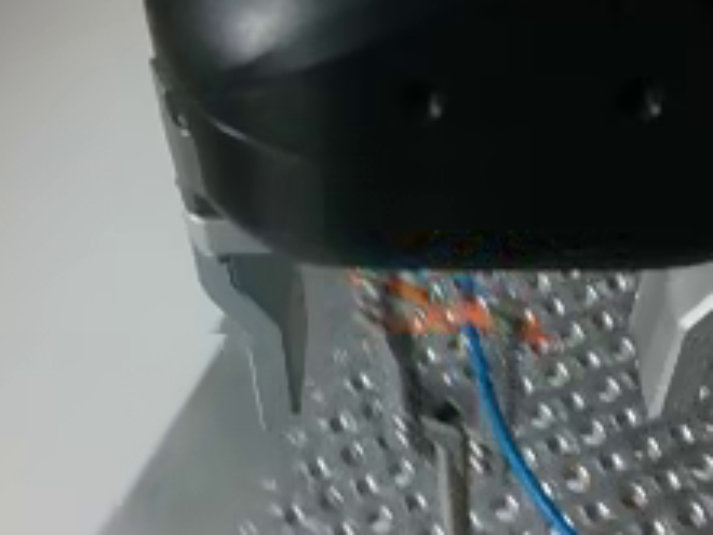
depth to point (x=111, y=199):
48.7 cm
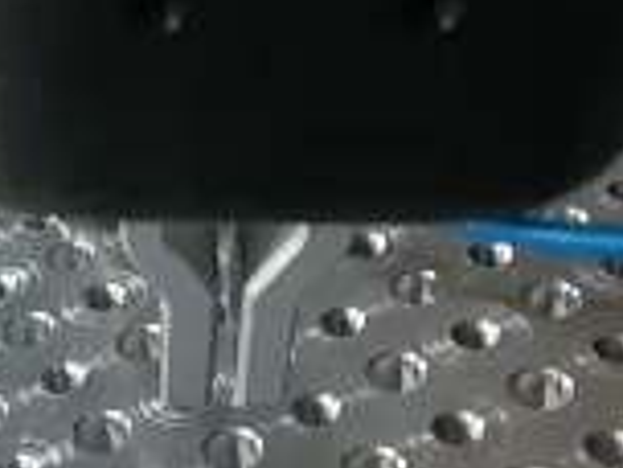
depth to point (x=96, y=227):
22.1 cm
